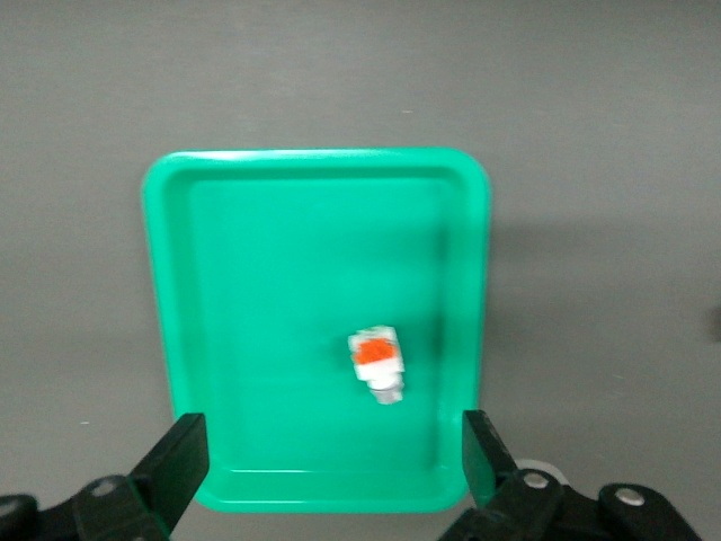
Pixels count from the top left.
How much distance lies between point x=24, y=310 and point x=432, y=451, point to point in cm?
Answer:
It comes to 39.6 cm.
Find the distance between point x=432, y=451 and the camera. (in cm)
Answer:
Roughly 42.1 cm.
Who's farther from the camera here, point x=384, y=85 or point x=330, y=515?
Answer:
It would be point x=330, y=515.
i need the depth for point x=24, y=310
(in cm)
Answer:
The camera is 38.6 cm from point x=24, y=310.
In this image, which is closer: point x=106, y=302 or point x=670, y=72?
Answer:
Point x=670, y=72 is closest.
